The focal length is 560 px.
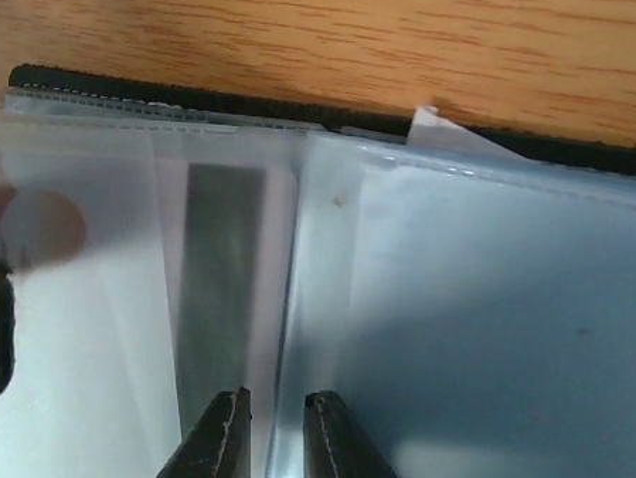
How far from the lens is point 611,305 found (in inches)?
2.79

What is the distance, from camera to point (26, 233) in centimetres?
8.3

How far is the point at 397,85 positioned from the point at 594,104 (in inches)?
1.06

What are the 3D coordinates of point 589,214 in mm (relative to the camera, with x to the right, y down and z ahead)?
(33, -3, 70)

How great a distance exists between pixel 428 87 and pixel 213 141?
0.04 m

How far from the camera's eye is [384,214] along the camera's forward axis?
81 millimetres

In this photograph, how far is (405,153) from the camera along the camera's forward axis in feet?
0.26

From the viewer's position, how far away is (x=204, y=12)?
97mm

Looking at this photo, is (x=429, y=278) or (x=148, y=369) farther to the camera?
(x=148, y=369)

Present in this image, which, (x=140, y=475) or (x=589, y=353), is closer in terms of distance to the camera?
(x=589, y=353)

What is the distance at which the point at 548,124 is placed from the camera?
0.257ft

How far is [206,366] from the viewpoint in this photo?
3.94 inches

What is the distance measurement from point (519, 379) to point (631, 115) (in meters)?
0.04

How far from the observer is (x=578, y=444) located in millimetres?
76

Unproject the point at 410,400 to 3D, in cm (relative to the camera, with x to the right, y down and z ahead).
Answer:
(1.4, 2.4, 8.5)

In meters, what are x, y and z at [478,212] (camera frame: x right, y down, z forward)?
(0.021, -0.004, 0.075)

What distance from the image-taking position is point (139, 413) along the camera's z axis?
106mm

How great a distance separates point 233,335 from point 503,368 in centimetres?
4.4

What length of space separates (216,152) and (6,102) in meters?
0.06
